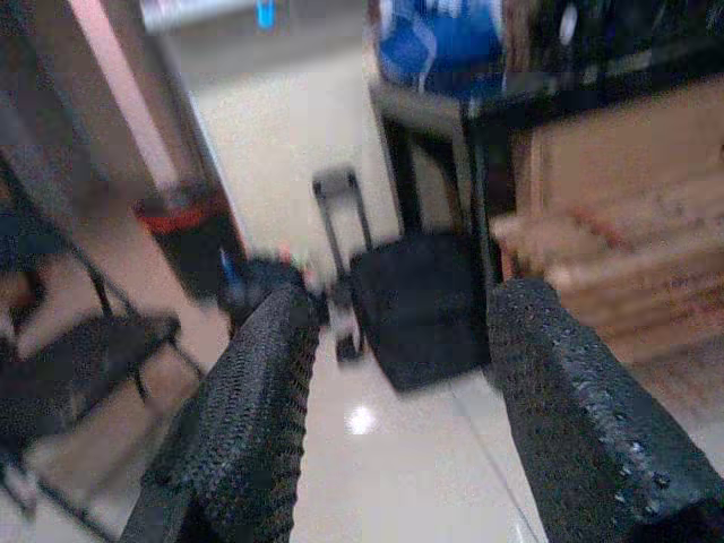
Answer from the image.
Pixel [482, 420] has a depth from the camera of 100.5 cm.
Looking through the camera, pixel [626, 192] is about 86.2 cm away.
The vector from pixel [438, 126] to pixel [626, 192] has a length of 37.9 cm.
The estimated depth of pixel [355, 350] from the camera is 129.4 cm.
Pixel [569, 282] appears at a camera distance of 67.2 cm.
Pixel [510, 485] and pixel [482, 420] sit about 16.0 cm from each other.
